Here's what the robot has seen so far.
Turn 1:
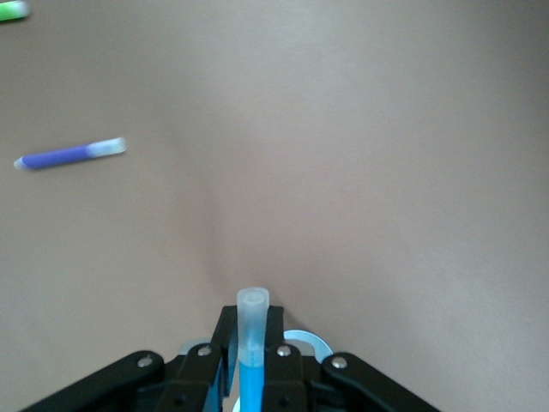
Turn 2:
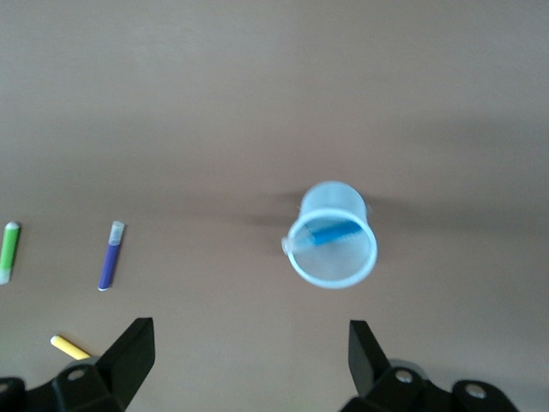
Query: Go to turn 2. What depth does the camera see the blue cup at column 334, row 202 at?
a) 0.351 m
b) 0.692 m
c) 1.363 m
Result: a
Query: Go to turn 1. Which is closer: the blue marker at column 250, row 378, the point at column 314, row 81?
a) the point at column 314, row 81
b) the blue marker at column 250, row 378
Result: b
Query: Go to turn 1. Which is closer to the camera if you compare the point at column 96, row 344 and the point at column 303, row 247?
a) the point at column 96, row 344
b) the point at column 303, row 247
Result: b
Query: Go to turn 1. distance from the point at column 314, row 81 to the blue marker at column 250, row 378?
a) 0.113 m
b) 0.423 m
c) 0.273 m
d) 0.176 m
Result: c
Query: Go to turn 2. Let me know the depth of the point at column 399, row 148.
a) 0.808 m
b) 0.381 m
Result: b
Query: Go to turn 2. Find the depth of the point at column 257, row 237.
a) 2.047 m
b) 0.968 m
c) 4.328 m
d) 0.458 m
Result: d
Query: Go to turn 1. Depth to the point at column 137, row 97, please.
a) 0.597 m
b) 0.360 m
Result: b
